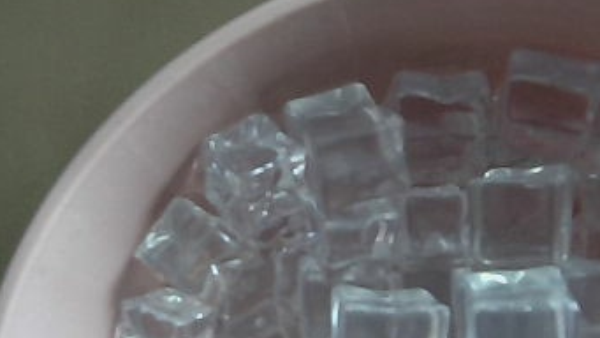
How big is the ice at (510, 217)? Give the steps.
Real size ≈ 2.3 cm
Edge pixels: (472, 220), (570, 213)
Size in the image = √((570 − 472)² + (220 − 213)²) = 98 px
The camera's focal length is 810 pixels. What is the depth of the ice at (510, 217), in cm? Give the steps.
Depth = focal length × real size ÷ size in the image = 810 × 2.3 ÷ 98 = 19.0 cm
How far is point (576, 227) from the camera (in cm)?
19.2
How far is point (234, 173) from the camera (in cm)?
19.0
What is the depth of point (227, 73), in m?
0.16
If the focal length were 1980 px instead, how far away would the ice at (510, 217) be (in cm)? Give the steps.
Depth = focal length × real size ÷ size in the image = 1980 × 2.3 ÷ 98 = 46.5 cm
